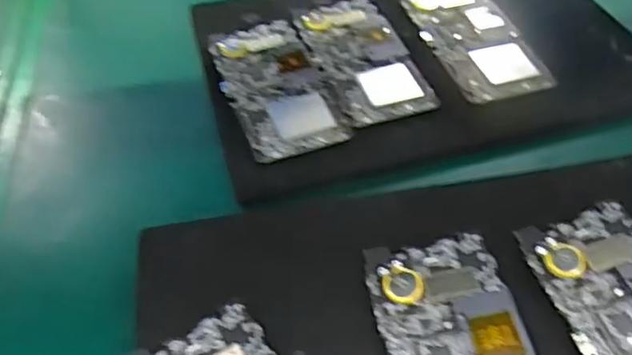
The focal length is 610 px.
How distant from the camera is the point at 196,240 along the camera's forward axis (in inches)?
14.60

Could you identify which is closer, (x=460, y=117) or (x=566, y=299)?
(x=566, y=299)

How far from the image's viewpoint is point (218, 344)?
321 mm

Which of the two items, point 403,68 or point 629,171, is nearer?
point 629,171

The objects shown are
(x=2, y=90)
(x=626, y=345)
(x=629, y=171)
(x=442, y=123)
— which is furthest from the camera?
(x=2, y=90)

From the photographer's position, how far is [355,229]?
15.07 inches

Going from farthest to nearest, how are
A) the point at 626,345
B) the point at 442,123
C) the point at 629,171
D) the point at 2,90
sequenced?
1. the point at 2,90
2. the point at 442,123
3. the point at 629,171
4. the point at 626,345

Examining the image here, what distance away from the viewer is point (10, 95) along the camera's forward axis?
483 mm

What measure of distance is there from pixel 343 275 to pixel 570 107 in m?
0.22

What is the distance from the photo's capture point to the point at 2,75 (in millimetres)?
499

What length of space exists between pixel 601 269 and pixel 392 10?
0.914 ft

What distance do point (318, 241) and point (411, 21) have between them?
0.755 ft

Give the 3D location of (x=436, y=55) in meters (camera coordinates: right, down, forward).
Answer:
(0.094, -0.095, 0.481)

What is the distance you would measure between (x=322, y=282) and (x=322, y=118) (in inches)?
5.20

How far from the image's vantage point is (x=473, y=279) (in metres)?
0.34

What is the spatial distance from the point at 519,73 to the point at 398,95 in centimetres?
9.5

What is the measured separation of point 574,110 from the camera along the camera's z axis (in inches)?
17.43

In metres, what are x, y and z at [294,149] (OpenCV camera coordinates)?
(-0.015, -0.019, 0.425)

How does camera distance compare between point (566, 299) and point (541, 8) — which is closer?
point (566, 299)

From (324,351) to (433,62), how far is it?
0.25m

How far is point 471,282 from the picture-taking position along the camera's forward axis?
0.34 m

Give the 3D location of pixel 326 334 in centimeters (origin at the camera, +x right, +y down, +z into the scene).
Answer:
(0.5, 8.6, 33.5)

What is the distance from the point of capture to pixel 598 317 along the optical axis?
325 millimetres
